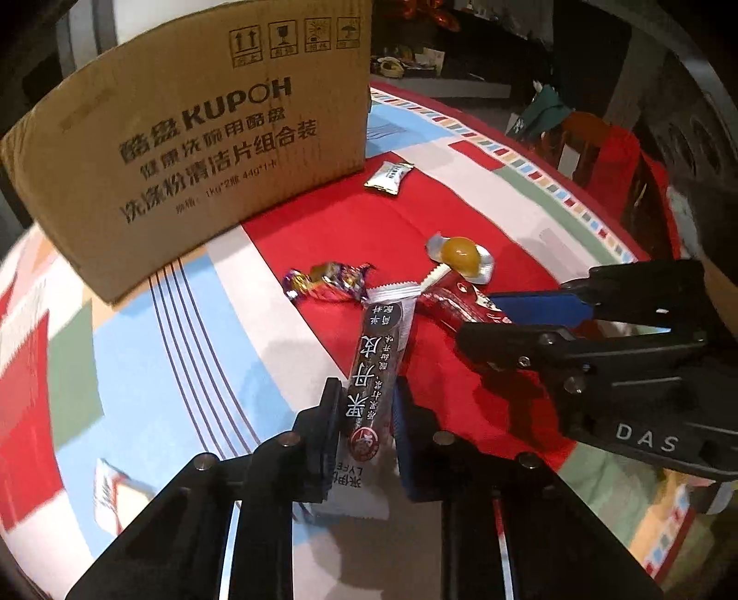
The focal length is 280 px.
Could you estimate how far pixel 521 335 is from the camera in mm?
97

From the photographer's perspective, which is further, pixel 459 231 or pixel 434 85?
pixel 434 85

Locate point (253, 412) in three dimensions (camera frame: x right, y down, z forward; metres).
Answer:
(-0.053, 0.047, 0.122)

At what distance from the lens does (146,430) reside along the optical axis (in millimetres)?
109

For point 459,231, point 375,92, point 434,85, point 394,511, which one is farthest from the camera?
point 434,85

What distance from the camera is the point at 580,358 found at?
68mm

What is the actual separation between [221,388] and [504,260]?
191 millimetres

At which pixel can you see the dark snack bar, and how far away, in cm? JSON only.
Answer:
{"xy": [376, 365], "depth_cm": 11.7}

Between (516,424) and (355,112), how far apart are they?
22.0 cm

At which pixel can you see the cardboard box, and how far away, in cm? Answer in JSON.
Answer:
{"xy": [194, 134], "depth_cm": 11.0}

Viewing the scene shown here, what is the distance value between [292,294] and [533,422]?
149 millimetres

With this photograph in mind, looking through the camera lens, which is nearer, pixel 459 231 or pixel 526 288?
pixel 526 288

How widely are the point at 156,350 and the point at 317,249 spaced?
0.388 feet

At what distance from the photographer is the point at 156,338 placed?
13.7 cm

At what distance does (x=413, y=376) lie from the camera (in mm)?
135

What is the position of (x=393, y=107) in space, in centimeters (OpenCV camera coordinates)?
(3.8, -28.7, 31.8)

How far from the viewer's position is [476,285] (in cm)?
16.3

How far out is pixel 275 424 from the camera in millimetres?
120

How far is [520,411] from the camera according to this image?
126 millimetres
